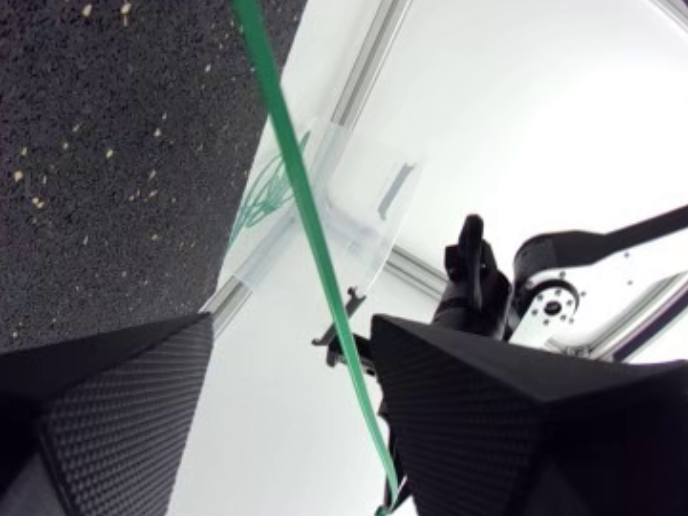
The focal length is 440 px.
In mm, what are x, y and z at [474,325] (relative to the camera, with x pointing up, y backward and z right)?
(-48, -289, 91)

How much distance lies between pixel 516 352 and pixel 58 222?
0.20 m

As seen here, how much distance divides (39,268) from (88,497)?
6.71 inches

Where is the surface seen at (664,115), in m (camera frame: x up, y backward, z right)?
(0.216, -0.559, 0.551)

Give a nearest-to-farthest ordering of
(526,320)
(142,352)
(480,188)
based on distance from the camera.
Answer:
(142,352) → (526,320) → (480,188)

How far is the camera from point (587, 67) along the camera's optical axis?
570mm

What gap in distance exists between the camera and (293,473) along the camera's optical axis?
1.937ft

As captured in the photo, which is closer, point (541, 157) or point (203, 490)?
point (203, 490)

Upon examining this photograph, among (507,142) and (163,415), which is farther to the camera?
(507,142)

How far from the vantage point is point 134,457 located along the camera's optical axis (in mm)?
74

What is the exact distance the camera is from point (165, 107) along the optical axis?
214 mm

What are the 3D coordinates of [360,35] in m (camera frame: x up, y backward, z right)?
(0.336, -0.600, 0.031)

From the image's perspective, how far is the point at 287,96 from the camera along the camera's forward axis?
1.492 feet

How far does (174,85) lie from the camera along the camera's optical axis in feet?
0.68

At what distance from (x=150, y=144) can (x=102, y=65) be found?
77mm

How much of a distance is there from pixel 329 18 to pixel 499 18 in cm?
32.4

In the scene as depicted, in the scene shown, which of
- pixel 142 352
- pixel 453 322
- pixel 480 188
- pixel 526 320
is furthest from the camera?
pixel 480 188

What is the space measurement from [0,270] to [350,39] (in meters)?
0.55

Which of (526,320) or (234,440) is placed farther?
(234,440)

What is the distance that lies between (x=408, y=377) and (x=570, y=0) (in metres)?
0.68

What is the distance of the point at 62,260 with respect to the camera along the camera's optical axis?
197mm

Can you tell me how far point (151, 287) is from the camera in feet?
1.15

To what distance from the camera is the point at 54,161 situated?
5.97 inches
